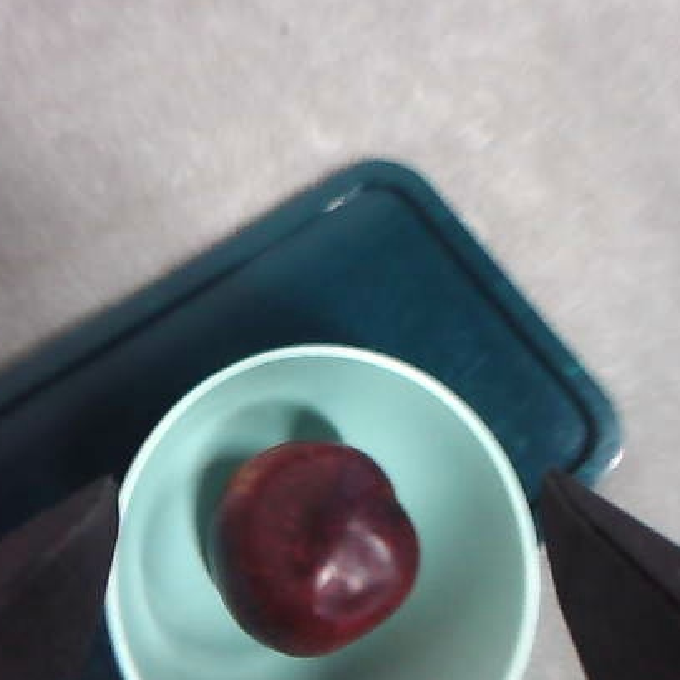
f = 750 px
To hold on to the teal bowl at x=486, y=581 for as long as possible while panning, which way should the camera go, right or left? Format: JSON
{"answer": "right"}
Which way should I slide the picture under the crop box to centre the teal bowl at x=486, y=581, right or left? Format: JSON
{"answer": "left"}
